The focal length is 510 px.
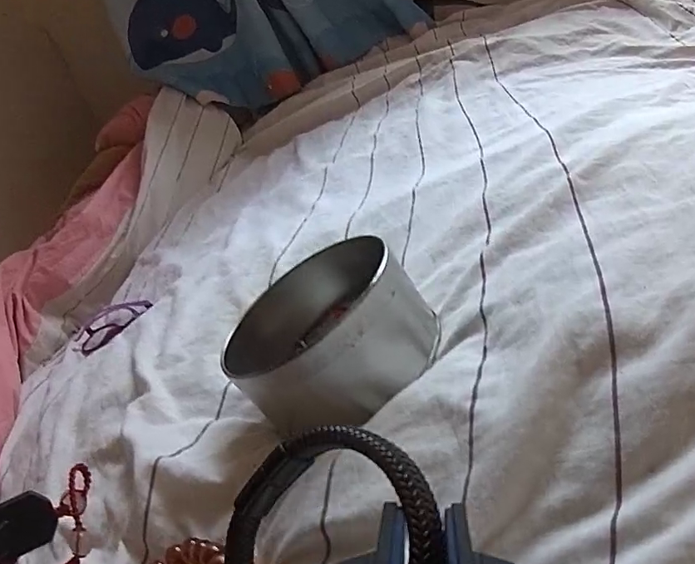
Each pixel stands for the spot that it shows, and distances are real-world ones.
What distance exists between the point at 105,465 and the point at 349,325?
7.77 inches

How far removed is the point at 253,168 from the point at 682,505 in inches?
29.47

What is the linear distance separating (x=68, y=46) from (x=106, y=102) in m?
0.218

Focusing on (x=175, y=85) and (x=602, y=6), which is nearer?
(x=602, y=6)

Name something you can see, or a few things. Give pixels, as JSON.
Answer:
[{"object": "black braided leather bracelet", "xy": [331, 497]}]

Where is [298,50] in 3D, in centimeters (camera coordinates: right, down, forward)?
(-10.6, -45.3, 92.1)

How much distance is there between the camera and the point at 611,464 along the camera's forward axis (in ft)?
0.441

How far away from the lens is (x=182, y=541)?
0.204 m

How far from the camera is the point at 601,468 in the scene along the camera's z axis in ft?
0.444

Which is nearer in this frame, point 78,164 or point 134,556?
point 134,556

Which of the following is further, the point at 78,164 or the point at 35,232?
the point at 78,164

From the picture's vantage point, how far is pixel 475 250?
0.883 ft

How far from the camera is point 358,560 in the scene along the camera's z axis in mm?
92

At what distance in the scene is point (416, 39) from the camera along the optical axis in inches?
33.90

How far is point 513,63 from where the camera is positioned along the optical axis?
0.610 m

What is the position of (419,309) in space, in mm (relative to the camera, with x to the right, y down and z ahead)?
(32, 12, 229)

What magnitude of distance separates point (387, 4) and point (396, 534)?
3.153 ft

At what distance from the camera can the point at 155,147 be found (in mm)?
760
